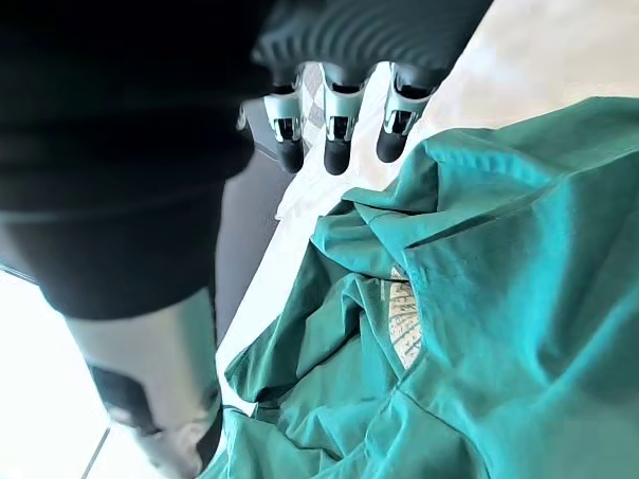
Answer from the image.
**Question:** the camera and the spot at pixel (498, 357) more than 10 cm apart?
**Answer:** Yes.

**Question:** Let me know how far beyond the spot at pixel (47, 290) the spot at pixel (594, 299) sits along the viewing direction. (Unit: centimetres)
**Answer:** The spot at pixel (594, 299) sits 6.8 cm further back.

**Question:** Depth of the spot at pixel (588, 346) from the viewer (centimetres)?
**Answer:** Roughly 11.8 cm from the viewpoint.

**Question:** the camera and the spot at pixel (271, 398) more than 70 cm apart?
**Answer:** No.

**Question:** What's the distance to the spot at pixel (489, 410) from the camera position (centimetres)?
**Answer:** Roughly 12.9 cm from the viewpoint.

